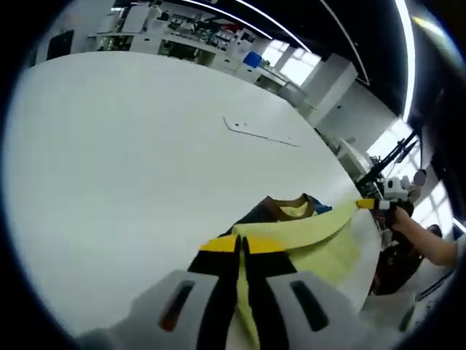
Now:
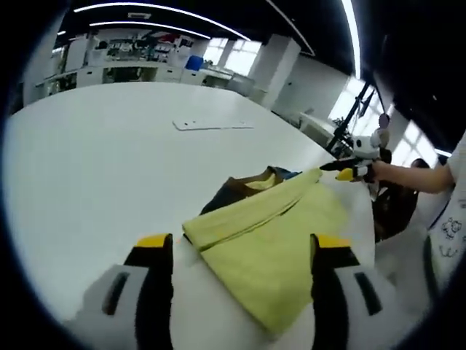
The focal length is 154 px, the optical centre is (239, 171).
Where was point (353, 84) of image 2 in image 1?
[398, 126]
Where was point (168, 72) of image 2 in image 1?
[225, 61]
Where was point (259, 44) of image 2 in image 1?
[318, 58]
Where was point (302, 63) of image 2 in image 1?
[355, 90]
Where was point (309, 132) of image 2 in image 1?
[345, 162]
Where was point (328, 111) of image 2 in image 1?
[368, 145]
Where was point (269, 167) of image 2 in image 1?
[304, 194]
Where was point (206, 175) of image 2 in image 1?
[245, 187]
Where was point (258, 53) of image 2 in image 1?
[315, 67]
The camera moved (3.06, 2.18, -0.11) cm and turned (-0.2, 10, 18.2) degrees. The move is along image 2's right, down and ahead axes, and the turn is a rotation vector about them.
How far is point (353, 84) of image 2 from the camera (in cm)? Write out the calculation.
Same point in image 1: (398, 126)
Lens distortion: too large to triangulate
Estimated depth ≈ 313.7 cm
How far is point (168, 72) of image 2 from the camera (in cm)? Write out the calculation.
Same point in image 1: (225, 61)
Lens distortion: too large to triangulate
Estimated depth ≈ 166.6 cm
